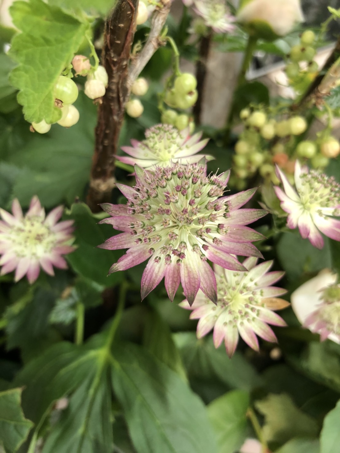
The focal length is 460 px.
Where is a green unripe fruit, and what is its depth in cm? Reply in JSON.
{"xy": [65, 90], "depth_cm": 13.9}
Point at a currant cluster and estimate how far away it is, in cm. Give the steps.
Pixel: (180, 101)
Edges: (175, 127), (186, 72)
Size in the image = sqrt((186 - 175)^2 + (127 - 72)^2) = 56 px
True size ≈ 2.3 cm
Depth = focal length * true size / size in the image = 460 * 2.3 / 56 = 18.9 cm
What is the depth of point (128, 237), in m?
0.15
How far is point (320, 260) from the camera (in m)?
0.25
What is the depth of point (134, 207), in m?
0.16
